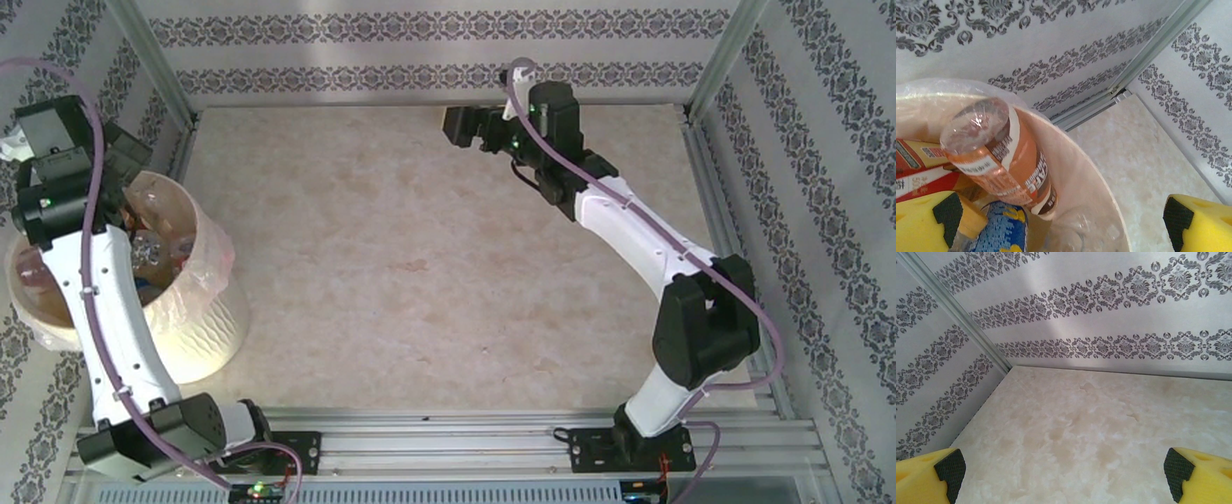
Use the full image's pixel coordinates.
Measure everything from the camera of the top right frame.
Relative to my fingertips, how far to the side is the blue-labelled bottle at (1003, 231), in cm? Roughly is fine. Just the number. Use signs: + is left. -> +5
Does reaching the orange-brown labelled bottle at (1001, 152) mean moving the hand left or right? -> left
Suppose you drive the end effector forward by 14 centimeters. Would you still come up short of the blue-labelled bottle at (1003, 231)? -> No
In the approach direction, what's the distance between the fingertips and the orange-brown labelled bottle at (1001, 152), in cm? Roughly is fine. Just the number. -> 5
